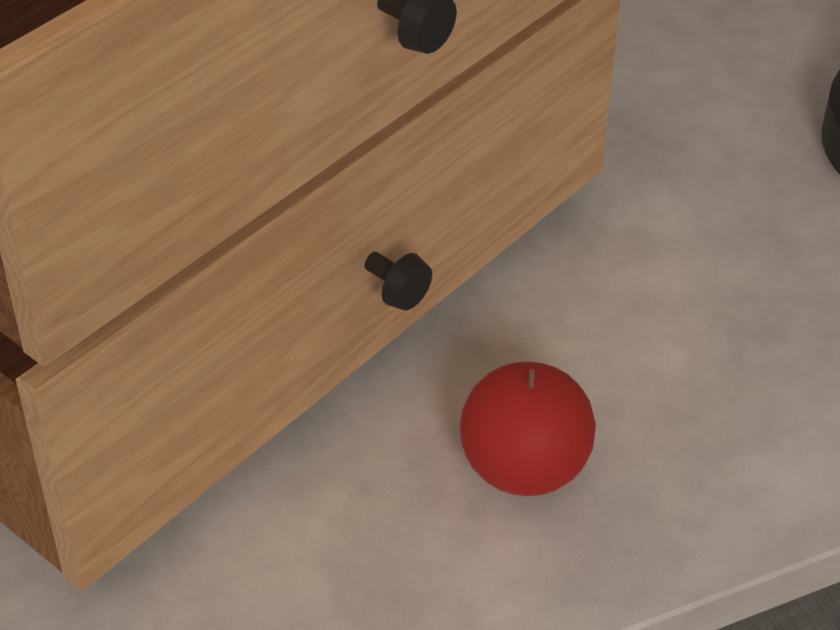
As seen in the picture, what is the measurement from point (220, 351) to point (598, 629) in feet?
0.689

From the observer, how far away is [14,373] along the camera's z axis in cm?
83.3

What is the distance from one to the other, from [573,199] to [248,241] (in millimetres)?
297

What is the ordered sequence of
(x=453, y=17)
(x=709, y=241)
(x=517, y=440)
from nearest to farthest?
(x=453, y=17), (x=517, y=440), (x=709, y=241)

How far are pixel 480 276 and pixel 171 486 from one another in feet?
0.771

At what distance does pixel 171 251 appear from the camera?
0.655 m

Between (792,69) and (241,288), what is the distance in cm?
46.9

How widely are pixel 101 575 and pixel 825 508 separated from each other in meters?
0.341

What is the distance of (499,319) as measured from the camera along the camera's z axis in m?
0.891

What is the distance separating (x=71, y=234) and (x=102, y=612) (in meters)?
0.225

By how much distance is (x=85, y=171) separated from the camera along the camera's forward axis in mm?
593

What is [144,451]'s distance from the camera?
0.727m

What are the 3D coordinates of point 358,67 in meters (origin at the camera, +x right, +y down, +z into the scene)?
(-0.025, -0.102, 0.693)

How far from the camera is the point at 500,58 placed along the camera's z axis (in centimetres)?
80.2

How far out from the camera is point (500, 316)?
892 mm

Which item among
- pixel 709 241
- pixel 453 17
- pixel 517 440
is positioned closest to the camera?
pixel 453 17

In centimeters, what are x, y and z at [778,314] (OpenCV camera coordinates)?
(19.1, 0.0, 89.5)

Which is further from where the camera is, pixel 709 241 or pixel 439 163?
pixel 709 241

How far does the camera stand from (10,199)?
22.46 inches

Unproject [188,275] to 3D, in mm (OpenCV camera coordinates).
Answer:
(-96, -16, 695)

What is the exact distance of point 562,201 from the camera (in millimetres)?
927

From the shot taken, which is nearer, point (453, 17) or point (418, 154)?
point (453, 17)
